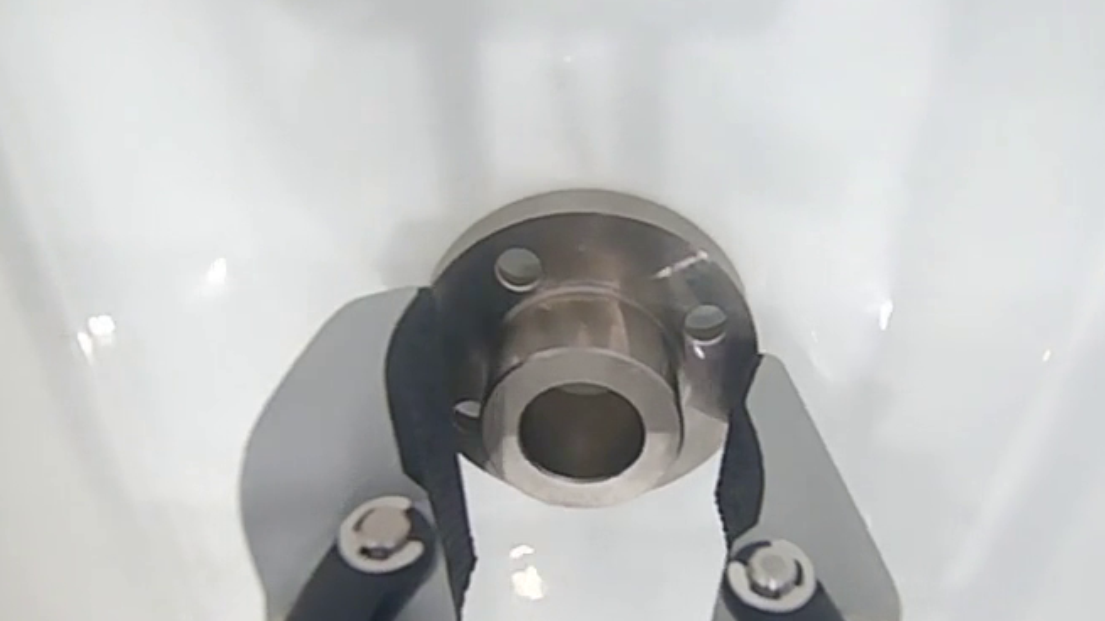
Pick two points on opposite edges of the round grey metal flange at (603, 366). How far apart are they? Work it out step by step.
Real size ≈ 4.8 cm
Edges: (575, 192), (625, 500)
Size in the image = √((625 - 575)² + (500 - 192)²) = 312 px
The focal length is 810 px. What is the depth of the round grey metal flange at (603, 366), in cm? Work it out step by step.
Distance from the camera = focal length · real size / size in the image = 810 · 4.8 / 312 = 12.5 cm
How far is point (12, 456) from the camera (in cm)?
15.1
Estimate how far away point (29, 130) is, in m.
0.114
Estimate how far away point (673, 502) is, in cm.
15.4
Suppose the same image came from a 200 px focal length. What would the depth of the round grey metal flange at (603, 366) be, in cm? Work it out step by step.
Distance from the camera = focal length · real size / size in the image = 200 · 4.8 / 312 = 3.1 cm
